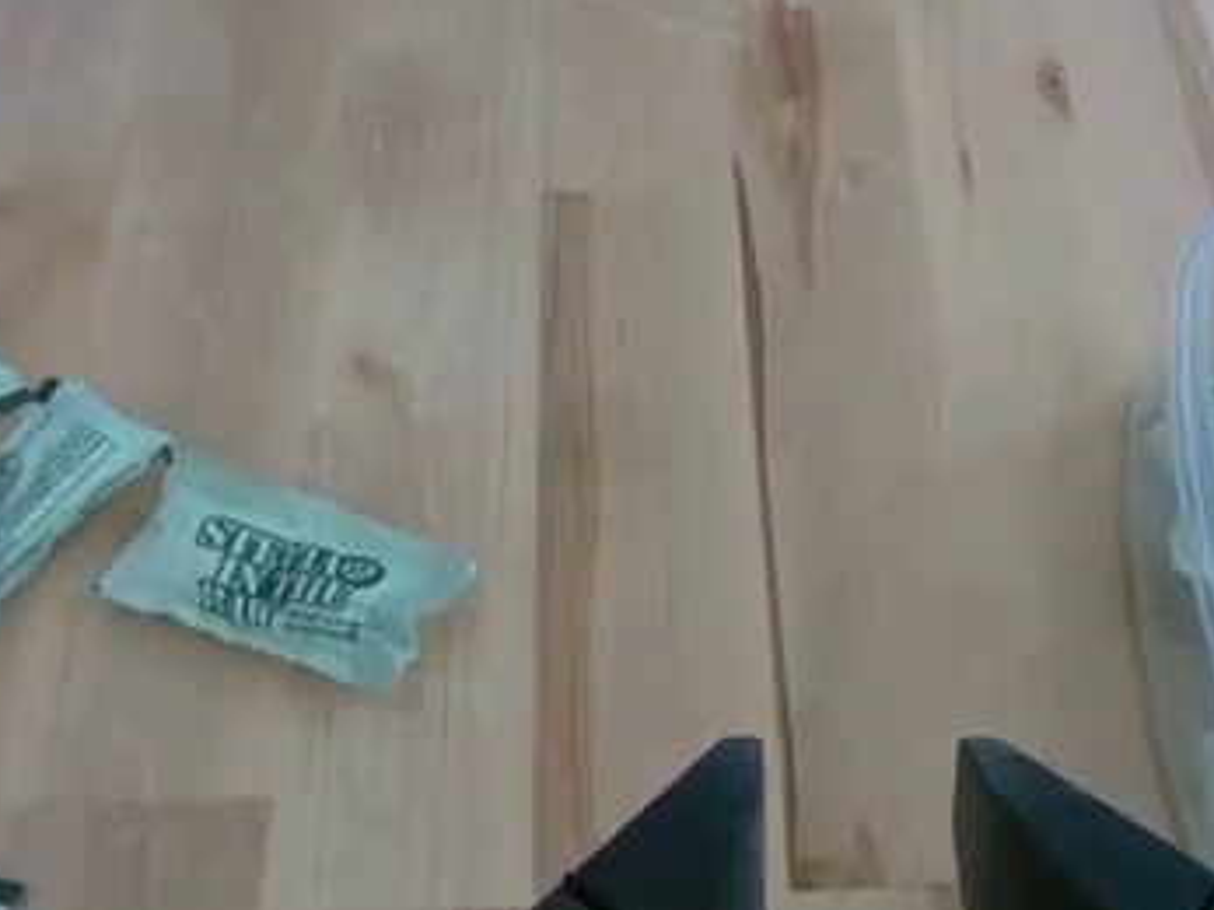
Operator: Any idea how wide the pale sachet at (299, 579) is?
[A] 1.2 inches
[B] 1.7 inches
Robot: [A]
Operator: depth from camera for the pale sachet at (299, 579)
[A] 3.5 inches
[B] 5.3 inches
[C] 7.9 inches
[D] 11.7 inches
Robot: [C]
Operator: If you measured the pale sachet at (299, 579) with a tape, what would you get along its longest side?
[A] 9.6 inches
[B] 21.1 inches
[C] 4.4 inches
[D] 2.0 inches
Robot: [D]
